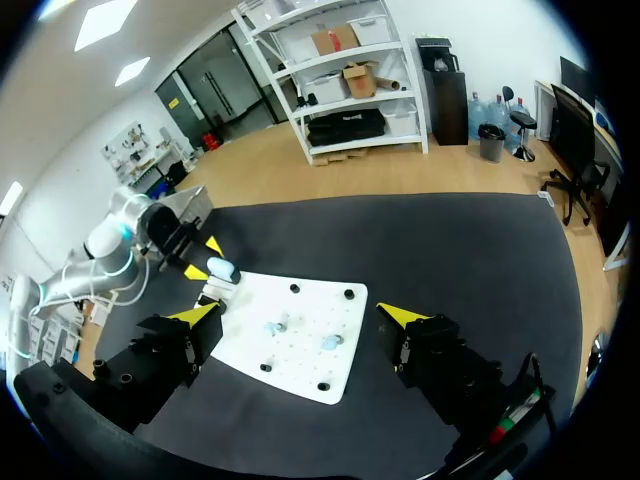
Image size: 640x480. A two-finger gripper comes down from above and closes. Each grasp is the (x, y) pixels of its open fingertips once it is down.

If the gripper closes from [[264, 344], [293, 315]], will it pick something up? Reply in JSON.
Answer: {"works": true}

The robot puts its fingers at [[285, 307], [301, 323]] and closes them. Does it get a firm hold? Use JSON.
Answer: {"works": false, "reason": "misses"}

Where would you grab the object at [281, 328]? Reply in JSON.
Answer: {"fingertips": [[271, 320], [285, 338]]}

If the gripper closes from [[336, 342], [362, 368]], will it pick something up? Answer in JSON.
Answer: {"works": false, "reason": "finger_hits_object"}

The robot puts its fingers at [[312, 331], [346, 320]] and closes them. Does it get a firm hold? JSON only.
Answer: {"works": false, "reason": "misses"}

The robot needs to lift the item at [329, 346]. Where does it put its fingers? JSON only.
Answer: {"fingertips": [[326, 333], [343, 356]]}

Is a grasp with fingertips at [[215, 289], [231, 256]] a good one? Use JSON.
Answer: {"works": true}

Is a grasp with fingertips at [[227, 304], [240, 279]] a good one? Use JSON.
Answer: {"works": false, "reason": "finger_hits_object"}

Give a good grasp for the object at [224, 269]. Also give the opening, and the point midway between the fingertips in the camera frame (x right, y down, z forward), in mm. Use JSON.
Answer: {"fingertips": [[221, 285], [233, 262]], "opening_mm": 48, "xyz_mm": [-135, 69, 341]}

